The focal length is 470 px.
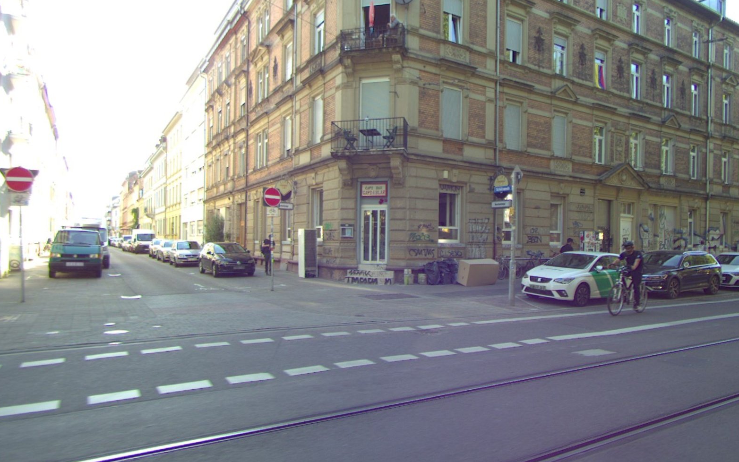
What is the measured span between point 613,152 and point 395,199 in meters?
14.3

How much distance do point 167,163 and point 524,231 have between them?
156 ft

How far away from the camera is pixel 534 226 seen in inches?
853

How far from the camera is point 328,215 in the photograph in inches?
735

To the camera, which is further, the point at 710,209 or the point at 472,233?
the point at 710,209

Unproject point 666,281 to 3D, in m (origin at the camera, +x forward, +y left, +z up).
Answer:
(15.37, -9.59, -1.57)

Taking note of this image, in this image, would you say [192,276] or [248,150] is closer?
[192,276]

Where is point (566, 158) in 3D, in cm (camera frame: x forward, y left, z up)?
(2271, -942, 331)

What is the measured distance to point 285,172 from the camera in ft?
71.5

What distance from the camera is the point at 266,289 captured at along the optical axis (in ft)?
47.1

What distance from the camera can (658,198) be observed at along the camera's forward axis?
2760 centimetres

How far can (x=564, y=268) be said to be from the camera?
1312cm

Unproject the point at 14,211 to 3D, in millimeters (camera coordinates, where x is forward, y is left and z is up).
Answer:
(24281, 19014, 978)

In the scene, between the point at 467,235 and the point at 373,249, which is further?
the point at 467,235

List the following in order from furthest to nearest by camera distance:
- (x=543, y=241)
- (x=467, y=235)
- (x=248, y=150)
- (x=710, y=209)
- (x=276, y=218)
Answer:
(x=710, y=209)
(x=248, y=150)
(x=276, y=218)
(x=543, y=241)
(x=467, y=235)

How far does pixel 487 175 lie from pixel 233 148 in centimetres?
1850

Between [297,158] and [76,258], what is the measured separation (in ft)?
32.1

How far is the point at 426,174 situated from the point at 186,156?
34.2 metres

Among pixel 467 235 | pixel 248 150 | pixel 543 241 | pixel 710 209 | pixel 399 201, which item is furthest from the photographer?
pixel 710 209

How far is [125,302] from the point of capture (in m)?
11.0

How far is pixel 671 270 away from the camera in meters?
15.5

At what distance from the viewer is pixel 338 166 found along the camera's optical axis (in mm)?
17179

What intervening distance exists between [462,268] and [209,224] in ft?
70.5
